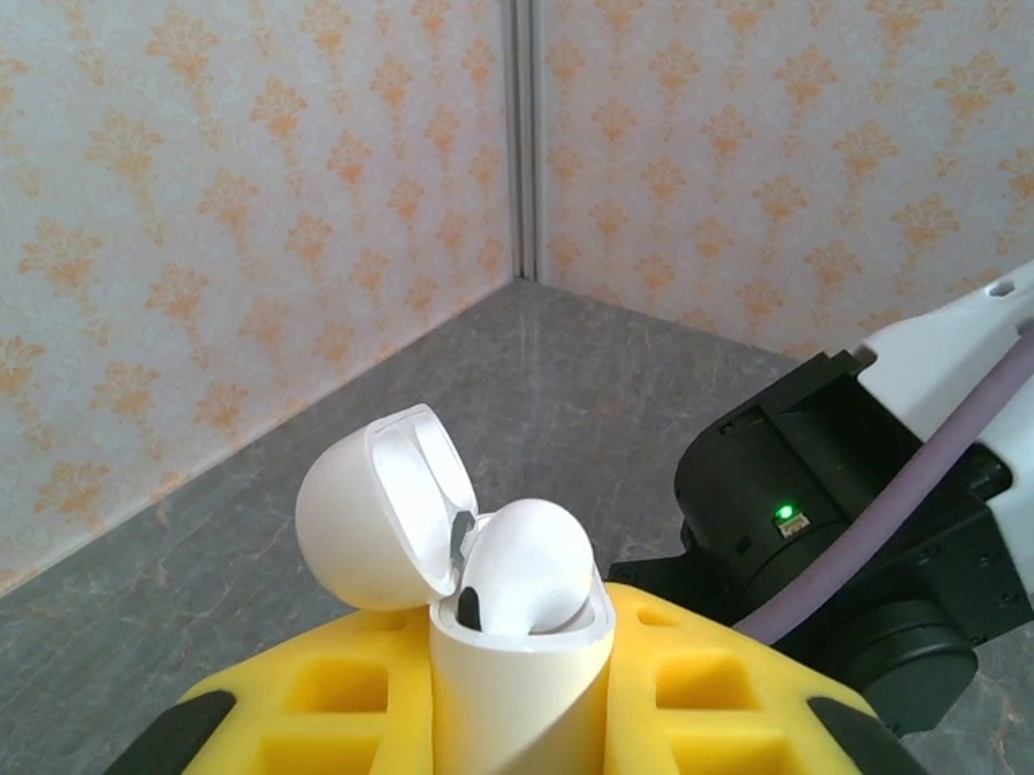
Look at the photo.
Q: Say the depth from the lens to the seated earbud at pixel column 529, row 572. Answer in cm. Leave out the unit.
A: 7.0
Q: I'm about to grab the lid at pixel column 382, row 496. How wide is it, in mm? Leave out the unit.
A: 20
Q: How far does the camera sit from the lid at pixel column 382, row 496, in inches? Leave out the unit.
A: 2.5
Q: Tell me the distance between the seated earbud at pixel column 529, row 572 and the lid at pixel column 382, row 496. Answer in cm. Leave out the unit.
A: 1.9
